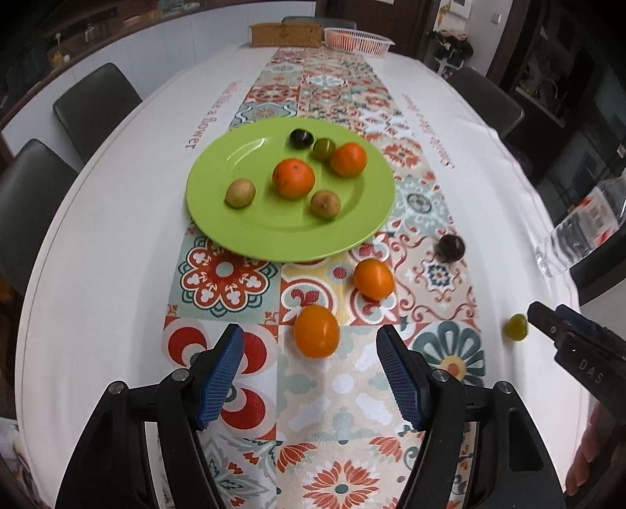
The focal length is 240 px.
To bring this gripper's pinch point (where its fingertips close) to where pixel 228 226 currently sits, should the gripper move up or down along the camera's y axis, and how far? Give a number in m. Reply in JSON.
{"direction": "up", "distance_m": 0.070}

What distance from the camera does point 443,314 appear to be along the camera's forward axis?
0.637 feet

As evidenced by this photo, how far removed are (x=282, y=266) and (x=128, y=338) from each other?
0.160 m

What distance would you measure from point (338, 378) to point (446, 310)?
0.386 ft

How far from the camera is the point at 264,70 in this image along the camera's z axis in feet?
1.439

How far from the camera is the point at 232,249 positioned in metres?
0.186

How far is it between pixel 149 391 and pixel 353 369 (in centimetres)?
14.3

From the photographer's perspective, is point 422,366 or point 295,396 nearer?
point 422,366

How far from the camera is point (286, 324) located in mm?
183

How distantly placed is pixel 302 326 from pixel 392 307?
83 mm

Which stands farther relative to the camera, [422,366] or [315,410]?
[315,410]

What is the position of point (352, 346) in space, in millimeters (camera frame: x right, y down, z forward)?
(33, 62, 178)

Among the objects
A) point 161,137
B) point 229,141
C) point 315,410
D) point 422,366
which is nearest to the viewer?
point 422,366

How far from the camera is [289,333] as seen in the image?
18.0 centimetres

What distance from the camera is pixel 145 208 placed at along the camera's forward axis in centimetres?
22.7

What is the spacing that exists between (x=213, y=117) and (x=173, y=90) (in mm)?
264

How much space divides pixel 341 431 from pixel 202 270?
6.93 inches

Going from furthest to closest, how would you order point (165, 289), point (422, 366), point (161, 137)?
point (161, 137), point (165, 289), point (422, 366)

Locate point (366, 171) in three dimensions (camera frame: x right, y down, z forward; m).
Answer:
(0.062, -0.104, 0.247)

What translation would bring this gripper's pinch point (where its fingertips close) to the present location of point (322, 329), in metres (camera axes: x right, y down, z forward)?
(0.008, 0.007, 0.027)

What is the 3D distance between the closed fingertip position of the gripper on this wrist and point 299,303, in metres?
0.062

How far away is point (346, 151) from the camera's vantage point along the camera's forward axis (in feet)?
0.736

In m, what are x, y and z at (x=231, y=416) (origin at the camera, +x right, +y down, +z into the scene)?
(-0.059, 0.112, 0.148)

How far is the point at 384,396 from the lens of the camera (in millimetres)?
161

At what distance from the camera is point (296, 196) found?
218mm

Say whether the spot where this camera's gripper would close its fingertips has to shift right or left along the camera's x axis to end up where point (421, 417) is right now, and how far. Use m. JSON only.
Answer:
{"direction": "right", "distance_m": 0.037}
